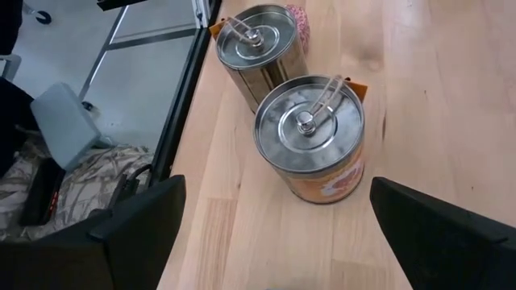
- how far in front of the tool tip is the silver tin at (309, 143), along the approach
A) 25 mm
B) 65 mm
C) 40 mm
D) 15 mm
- B)
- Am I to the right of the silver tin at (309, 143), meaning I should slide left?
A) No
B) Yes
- A)
